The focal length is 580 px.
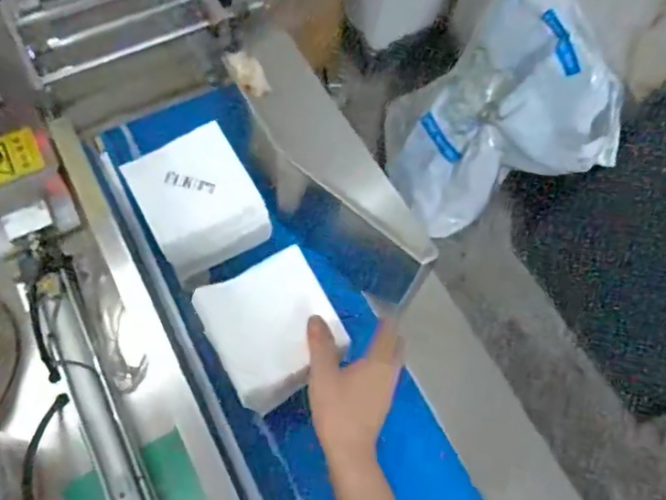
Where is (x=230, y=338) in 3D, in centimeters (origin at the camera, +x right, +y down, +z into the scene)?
(-10.2, 8.7, 57.0)

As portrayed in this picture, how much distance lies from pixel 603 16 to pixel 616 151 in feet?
0.84

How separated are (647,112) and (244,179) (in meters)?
0.85

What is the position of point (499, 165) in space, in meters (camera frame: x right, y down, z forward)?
(0.395, -0.202, 1.404)

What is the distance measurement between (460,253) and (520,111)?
38.9 cm

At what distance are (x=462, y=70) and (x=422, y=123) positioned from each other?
153mm

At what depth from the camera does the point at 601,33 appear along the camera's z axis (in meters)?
1.14

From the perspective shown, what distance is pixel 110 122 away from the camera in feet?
2.36

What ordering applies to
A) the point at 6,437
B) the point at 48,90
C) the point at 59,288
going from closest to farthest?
the point at 6,437 < the point at 59,288 < the point at 48,90

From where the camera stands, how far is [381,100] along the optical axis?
1.53 meters

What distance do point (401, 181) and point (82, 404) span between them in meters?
1.06

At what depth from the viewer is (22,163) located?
63.0 cm

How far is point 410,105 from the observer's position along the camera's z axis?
57.64 inches

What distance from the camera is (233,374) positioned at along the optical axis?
563mm

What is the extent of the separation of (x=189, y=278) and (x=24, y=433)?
0.23 metres

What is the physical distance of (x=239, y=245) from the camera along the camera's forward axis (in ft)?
2.10

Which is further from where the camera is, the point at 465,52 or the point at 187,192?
the point at 465,52

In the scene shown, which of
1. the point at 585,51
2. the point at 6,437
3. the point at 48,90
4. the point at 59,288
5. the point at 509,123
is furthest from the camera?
the point at 509,123

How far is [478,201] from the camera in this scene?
1.46 m

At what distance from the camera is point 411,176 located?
1.46 m

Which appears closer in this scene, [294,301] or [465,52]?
[294,301]

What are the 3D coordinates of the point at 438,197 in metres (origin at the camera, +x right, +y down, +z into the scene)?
(0.253, -0.127, 1.411)

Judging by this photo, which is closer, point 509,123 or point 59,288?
point 59,288
